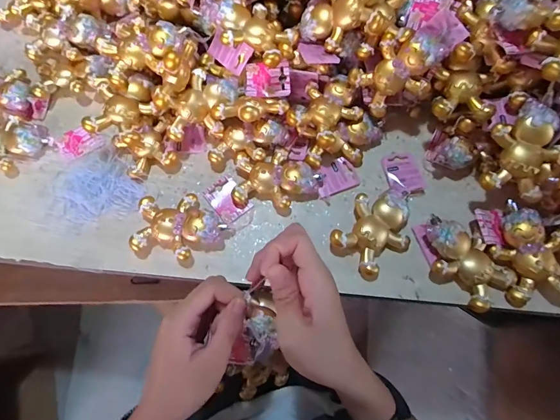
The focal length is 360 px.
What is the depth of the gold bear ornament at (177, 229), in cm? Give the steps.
Endpoints: (130, 237), (221, 237)
True size ≈ 11.6 cm
Apparent size = 221 − 130 = 91 px
Distance = focal length × true size ÷ apparent size = 360 × 11.6 ÷ 91 = 45.9 cm
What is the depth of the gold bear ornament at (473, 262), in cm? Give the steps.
Endpoints: (427, 224), (508, 289)
True size ≈ 12.5 cm
Apparent size = √((508 − 427)² + (289 − 224)²) = 104 px
Distance = focal length × true size ÷ apparent size = 360 × 12.5 ÷ 104 = 43.3 cm
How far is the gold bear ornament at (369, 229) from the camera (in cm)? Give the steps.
Endpoints: (394, 190), (338, 256)
True size ≈ 10.9 cm
Apparent size = √((394 − 338)² + (256 − 190)²) = 87 px
Distance = focal length × true size ÷ apparent size = 360 × 10.9 ÷ 87 = 45.1 cm
